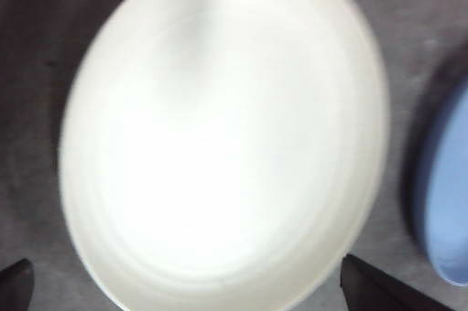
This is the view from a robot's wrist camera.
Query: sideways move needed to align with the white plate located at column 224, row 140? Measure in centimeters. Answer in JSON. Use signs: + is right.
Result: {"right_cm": 2.0}
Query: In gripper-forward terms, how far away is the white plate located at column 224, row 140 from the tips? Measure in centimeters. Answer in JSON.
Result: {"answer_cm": 12.7}
